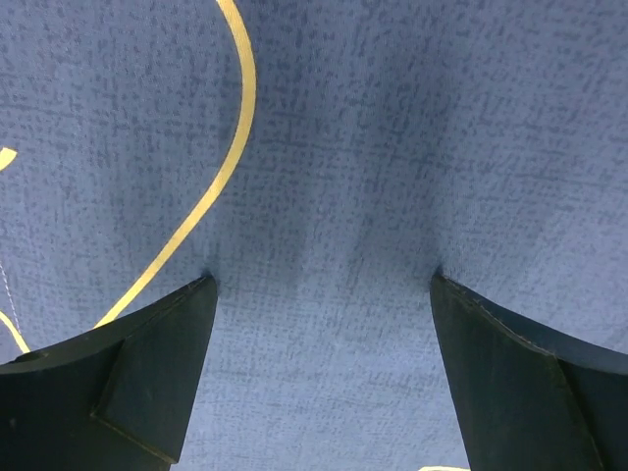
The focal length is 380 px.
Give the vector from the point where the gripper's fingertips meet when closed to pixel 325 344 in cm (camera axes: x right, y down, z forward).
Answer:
(0.2, 2.7, 1.4)

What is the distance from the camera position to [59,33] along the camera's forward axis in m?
0.10

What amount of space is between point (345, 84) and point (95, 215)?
0.09m

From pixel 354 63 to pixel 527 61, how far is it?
47 mm

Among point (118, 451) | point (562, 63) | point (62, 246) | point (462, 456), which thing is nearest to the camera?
point (118, 451)

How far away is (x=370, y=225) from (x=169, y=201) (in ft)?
0.22

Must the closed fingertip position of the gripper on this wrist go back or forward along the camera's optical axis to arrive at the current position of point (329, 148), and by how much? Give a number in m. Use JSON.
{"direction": "back", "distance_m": 0.033}

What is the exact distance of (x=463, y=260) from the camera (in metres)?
0.14

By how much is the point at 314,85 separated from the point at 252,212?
0.04 metres

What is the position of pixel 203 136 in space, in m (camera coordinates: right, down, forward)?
(-0.034, -0.030, 0.114)

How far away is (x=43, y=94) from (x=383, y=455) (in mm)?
225

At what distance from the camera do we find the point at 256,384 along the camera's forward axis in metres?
0.18

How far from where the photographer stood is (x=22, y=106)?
4.27 inches

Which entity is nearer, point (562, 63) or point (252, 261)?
point (562, 63)

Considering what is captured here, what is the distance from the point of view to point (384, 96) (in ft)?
0.35

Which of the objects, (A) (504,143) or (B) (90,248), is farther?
(B) (90,248)

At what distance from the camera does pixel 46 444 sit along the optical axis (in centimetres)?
6.3

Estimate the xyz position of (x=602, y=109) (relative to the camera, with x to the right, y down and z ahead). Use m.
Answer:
(0.082, -0.036, 0.109)

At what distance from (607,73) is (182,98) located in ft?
0.39

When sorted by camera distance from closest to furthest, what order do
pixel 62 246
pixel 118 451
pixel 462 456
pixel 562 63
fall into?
pixel 118 451, pixel 562 63, pixel 62 246, pixel 462 456

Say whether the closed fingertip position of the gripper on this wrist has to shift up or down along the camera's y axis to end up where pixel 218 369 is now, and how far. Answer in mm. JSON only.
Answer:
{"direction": "down", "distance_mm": 41}

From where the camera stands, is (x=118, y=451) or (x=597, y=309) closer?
(x=118, y=451)

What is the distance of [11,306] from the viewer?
0.15m

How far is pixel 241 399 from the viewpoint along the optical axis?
0.18m

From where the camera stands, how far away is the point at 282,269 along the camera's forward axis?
14.1 centimetres

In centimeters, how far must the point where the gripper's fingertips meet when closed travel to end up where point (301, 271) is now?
1.2

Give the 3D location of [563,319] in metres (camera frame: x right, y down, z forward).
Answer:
(0.100, 0.034, 0.155)
